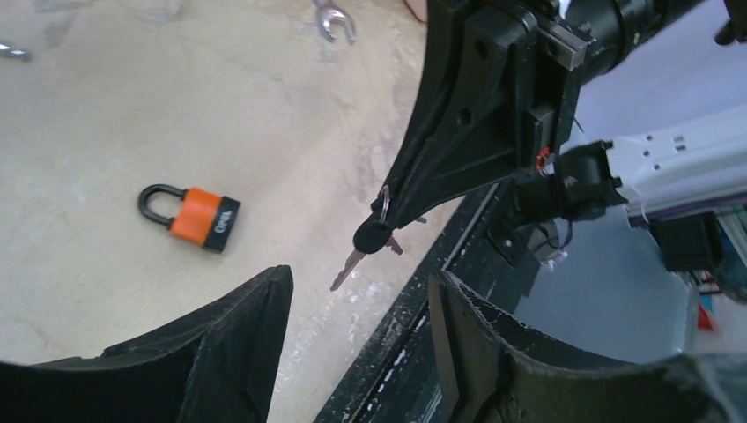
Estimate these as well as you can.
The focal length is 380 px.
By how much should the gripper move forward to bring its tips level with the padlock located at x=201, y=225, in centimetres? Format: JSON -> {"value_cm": 11}
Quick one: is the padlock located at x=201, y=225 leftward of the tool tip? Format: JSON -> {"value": true}
